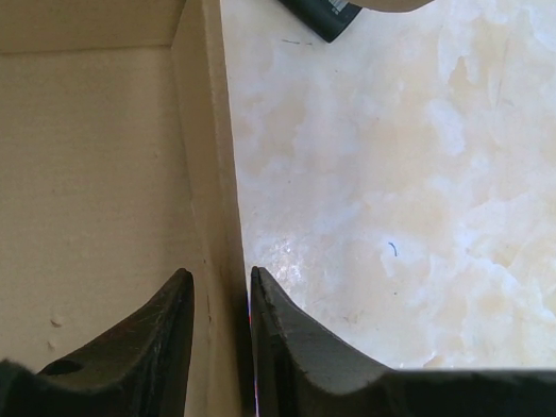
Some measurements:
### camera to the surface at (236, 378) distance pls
12.8 cm.

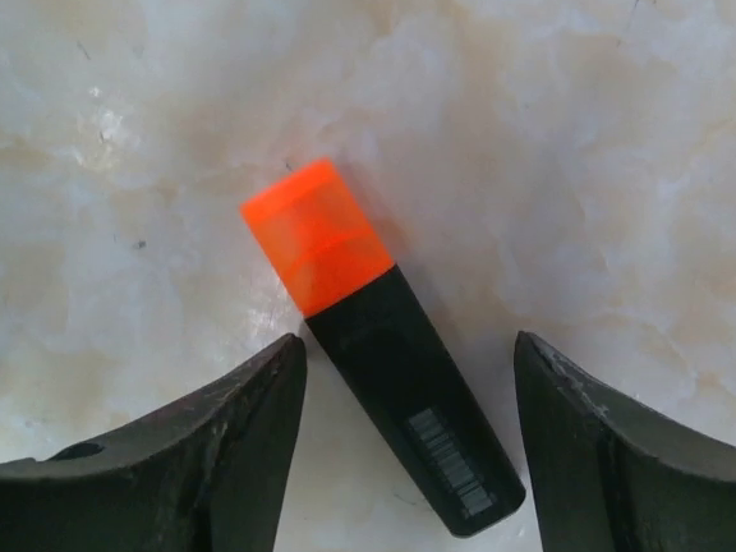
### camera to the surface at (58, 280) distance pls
16.1 cm.

